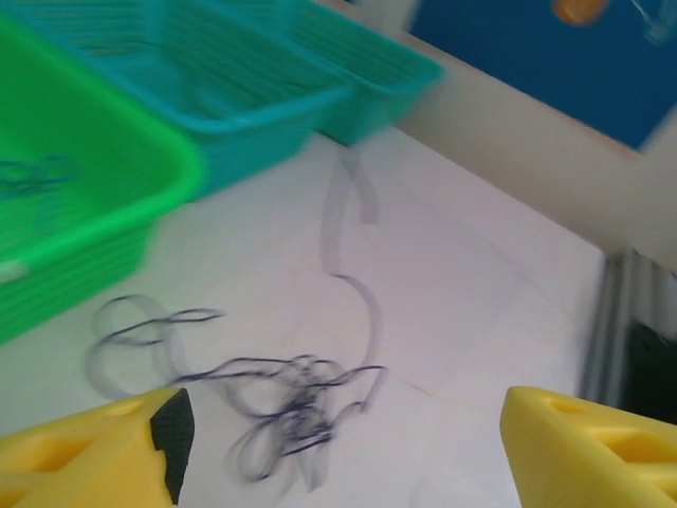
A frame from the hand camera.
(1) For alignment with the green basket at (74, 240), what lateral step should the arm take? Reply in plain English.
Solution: Best guess: 13.5 cm to the left.
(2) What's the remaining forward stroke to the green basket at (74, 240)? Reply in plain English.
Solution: 11.8 cm.
